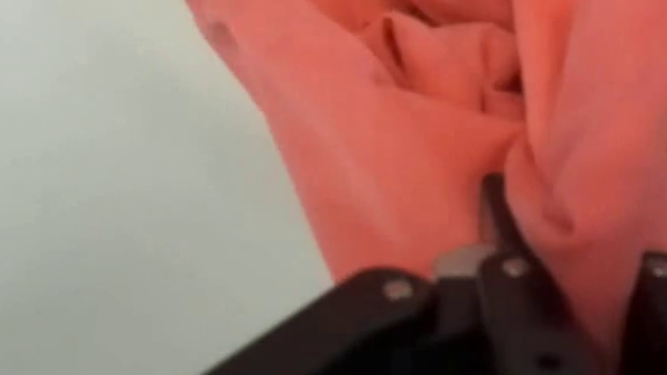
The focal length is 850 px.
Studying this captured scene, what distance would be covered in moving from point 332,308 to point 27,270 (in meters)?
0.294

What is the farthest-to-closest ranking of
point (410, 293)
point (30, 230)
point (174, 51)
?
point (30, 230) → point (174, 51) → point (410, 293)

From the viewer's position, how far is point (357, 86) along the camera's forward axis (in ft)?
0.571

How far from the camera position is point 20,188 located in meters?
0.366

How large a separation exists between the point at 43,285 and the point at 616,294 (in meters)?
0.307

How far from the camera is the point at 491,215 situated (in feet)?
0.498

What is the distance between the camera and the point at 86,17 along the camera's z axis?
1.104ft

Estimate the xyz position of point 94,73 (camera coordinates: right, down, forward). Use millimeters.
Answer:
(-96, -46, 344)

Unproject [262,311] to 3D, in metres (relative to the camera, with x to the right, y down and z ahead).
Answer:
(-0.031, 0.054, 0.378)

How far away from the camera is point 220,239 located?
36.7 cm

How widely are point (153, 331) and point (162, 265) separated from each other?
0.033 meters

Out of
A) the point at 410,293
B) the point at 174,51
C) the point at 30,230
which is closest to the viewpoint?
the point at 410,293

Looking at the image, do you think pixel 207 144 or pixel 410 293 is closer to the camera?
pixel 410 293

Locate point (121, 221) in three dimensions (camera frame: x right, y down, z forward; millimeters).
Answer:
(-90, 14, 368)

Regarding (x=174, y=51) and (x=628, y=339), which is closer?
(x=628, y=339)

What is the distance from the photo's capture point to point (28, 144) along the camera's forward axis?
1.176ft

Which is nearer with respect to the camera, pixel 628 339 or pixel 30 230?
pixel 628 339

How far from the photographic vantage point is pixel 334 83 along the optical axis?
6.88 inches

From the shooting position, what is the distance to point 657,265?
12.7 centimetres

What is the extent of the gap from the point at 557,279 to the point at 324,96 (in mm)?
67

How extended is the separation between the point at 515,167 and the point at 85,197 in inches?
10.22

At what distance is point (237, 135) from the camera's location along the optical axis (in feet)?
1.146
